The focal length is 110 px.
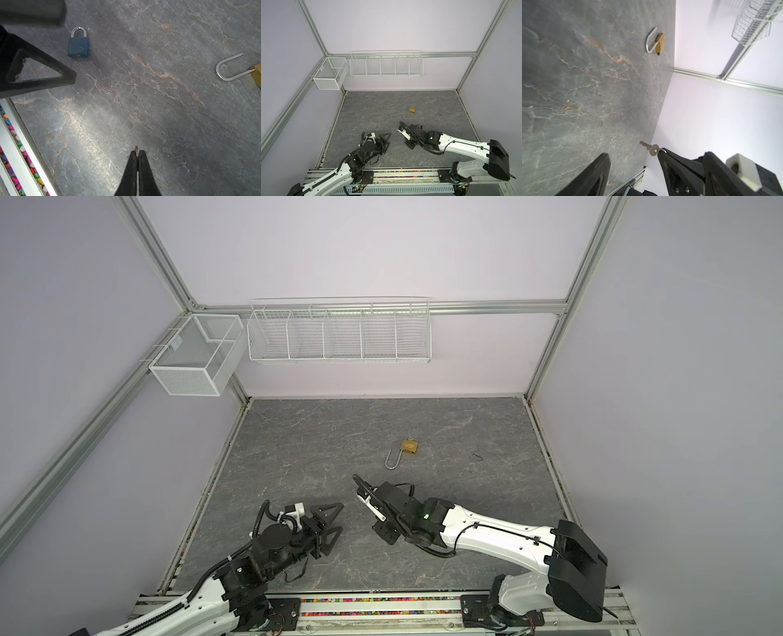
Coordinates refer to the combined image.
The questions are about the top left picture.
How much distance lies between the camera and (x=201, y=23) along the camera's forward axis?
250 millimetres

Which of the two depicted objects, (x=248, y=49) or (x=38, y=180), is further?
(x=248, y=49)

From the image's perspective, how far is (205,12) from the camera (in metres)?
0.255

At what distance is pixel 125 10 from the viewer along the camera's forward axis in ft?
0.830

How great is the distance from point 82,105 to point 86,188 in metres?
0.135

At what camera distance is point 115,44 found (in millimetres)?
240

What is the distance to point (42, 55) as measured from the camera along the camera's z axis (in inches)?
5.32

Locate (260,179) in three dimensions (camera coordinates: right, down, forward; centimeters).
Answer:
(25.0, 14.6, 20.0)

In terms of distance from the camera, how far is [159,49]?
239mm

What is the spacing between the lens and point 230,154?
20.7cm

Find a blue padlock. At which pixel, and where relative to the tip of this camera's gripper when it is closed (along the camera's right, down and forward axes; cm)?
(78, 45), offset (-10.7, -14.5, 12.8)

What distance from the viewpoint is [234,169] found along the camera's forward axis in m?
0.203

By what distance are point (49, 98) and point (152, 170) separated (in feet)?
0.760

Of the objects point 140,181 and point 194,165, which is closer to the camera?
point 140,181

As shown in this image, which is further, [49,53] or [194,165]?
[49,53]

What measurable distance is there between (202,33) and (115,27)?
20.4cm

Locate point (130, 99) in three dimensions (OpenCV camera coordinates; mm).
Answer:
(1, 2, 222)

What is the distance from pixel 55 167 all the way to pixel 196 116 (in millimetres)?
275
